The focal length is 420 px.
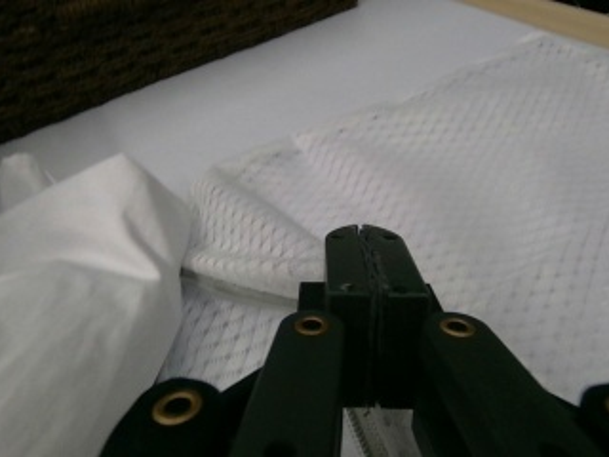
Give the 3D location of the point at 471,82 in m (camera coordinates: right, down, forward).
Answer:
(0.105, -0.092, 0.257)

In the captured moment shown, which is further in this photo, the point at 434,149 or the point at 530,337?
the point at 434,149

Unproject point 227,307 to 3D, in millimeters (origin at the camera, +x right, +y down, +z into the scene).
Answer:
(-29, 30, 158)

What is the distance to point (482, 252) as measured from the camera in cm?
16.9

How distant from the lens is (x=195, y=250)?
16.7cm

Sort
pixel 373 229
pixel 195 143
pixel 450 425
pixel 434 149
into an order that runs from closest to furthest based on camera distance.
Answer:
pixel 450 425 → pixel 373 229 → pixel 434 149 → pixel 195 143

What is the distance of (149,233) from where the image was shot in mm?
146

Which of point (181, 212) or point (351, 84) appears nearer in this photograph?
point (181, 212)

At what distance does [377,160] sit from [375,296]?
0.15 metres

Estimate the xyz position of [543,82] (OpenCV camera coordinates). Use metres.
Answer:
(0.147, -0.090, 0.249)

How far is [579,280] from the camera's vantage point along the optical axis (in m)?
0.15

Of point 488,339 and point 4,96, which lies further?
point 4,96

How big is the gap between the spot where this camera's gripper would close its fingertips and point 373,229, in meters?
0.01

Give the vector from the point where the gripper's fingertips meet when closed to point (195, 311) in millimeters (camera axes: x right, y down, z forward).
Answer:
(-54, 25, 45)

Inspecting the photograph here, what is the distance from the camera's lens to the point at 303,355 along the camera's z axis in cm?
6.4

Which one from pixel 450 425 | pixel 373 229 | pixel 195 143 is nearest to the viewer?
pixel 450 425

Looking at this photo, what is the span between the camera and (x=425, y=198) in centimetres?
19.4

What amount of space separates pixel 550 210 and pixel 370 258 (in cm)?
12.6

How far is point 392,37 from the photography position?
1.046ft

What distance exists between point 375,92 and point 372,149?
0.207 ft

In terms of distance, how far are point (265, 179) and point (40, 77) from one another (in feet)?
0.58

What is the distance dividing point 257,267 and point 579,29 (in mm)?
360

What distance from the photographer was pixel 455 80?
26.1 centimetres

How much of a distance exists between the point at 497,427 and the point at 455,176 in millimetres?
169

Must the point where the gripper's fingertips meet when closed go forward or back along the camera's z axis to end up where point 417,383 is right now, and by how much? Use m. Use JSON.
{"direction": "back", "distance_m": 0.037}

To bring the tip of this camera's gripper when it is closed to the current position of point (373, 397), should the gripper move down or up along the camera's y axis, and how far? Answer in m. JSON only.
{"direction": "down", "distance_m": 0.026}

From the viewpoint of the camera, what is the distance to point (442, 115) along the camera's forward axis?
236 mm
